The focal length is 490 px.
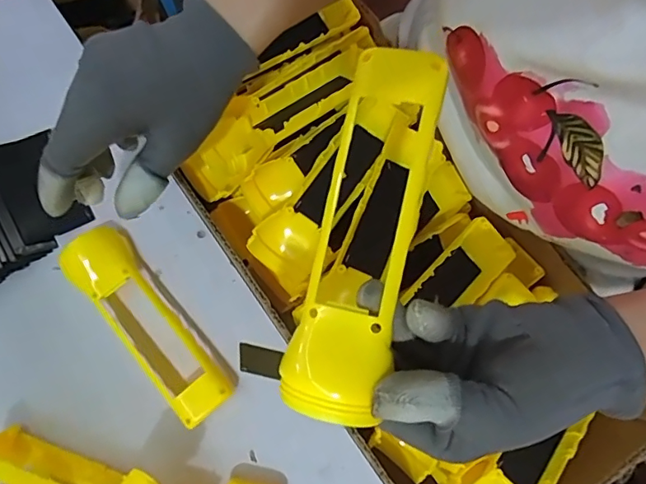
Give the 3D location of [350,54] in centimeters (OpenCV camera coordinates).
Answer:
(2.3, -15.6, 40.8)

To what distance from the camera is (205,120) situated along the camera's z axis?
0.30 m

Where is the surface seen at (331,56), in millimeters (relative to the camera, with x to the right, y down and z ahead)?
(7, -154, 407)

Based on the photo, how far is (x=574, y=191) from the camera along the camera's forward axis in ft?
0.88

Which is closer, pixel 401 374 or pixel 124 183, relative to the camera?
pixel 401 374

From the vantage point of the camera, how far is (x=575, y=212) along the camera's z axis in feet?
0.90

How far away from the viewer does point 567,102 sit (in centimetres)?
25.2

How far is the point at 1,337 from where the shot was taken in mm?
373

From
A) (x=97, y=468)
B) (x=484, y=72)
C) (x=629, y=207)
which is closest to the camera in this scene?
(x=629, y=207)

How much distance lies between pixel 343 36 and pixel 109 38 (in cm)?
19.3

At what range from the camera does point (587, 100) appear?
0.799 feet

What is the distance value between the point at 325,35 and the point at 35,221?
279mm

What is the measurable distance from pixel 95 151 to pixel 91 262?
0.379 feet

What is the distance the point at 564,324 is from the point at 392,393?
9.7cm

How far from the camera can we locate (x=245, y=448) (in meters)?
0.36

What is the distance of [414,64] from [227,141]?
7.51 inches

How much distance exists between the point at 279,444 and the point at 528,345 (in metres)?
0.21

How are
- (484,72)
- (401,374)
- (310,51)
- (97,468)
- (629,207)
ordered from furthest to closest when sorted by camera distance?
1. (310,51)
2. (97,468)
3. (484,72)
4. (629,207)
5. (401,374)

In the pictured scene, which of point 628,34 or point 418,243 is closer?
point 628,34

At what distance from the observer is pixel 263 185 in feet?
1.25

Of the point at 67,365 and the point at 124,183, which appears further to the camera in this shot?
the point at 67,365

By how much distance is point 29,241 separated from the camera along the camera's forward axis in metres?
0.38

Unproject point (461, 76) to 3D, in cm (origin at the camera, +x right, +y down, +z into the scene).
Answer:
(8.3, -10.0, 29.5)
